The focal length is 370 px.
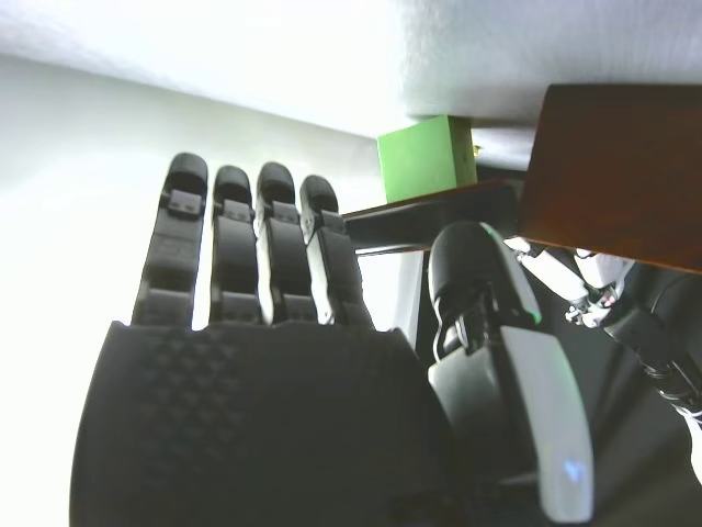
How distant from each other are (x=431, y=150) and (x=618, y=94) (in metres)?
0.144

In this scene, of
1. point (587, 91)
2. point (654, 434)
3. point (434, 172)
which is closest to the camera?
point (587, 91)

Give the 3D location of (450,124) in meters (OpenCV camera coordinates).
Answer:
(0.065, -0.122, 0.270)

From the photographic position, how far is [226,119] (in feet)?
1.262

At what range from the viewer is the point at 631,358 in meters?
0.803

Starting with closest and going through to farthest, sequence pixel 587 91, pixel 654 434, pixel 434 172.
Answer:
pixel 587 91 → pixel 434 172 → pixel 654 434

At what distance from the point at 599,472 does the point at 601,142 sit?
989mm

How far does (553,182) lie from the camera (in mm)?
171

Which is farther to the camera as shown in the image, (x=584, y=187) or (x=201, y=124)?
(x=201, y=124)

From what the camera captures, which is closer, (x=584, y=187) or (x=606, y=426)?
(x=584, y=187)

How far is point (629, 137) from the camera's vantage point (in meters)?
0.153

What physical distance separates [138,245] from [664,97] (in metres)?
0.426

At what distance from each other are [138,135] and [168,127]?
0.028 metres

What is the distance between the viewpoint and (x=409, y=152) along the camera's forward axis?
291mm

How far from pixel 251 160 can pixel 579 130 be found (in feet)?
1.158

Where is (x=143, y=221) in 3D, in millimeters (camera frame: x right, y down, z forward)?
(-226, -70, 372)

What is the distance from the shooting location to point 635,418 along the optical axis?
2.669 feet

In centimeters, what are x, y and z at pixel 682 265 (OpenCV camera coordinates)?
(13.5, -1.0, 15.0)

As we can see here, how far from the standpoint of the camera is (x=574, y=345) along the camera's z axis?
0.857 metres

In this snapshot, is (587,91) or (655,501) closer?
(587,91)

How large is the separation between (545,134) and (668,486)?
1.015m

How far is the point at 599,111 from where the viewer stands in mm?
156

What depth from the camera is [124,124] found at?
33.2 cm
